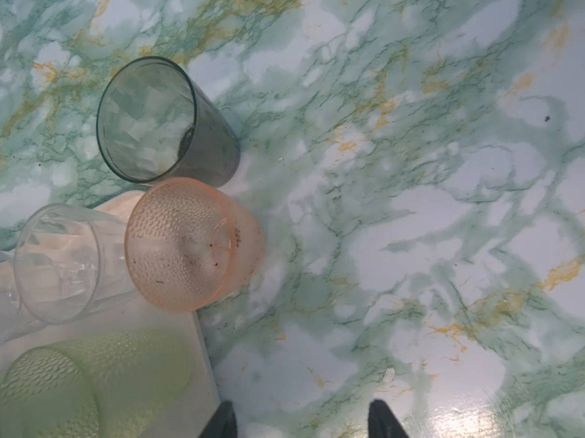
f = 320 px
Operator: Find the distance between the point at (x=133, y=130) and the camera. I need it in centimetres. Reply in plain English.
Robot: From the viewpoint of this photo, the point at (x=133, y=130) is 23.5 centimetres away.
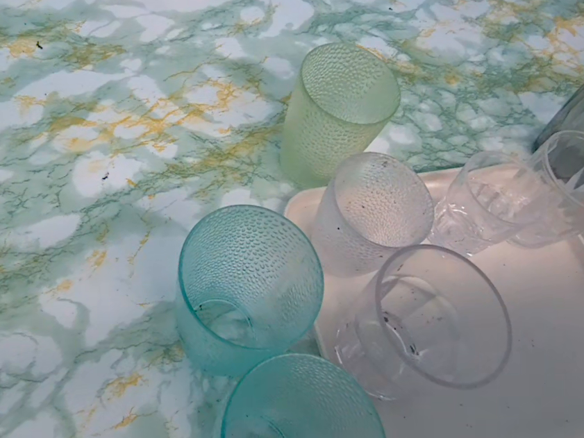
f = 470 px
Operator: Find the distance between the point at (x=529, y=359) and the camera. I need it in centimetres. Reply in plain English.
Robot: From the viewpoint of this photo, the point at (x=529, y=359) is 41.7 centimetres away.
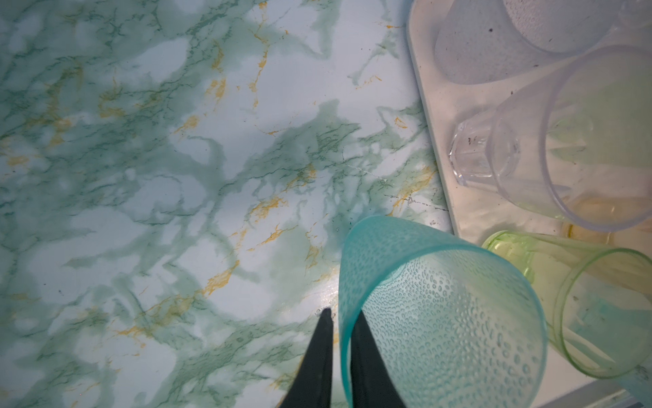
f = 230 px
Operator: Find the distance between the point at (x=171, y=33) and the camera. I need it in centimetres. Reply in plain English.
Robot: From the viewpoint of this photo, the point at (x=171, y=33) is 16.9 centimetres away.
